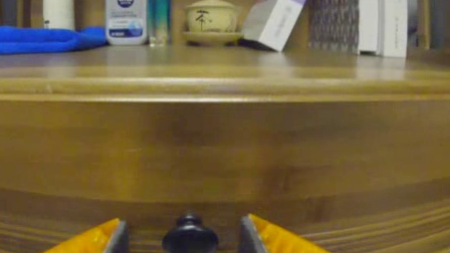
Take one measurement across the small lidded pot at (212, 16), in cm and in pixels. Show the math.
Actual span: about 7.1 cm
Edge pixels: (185, 17), (237, 17)
Span in the image = 237 - 185 = 52 px
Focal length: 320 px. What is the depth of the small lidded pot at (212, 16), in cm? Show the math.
Depth = focal length * actual span / span in the image = 320 * 7.1 / 52 = 43.7 cm
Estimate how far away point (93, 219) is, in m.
0.15
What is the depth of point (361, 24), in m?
0.33
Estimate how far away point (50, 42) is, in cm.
35.4
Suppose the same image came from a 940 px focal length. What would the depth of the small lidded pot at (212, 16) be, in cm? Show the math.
Depth = focal length * actual span / span in the image = 940 * 7.1 / 52 = 128.3 cm
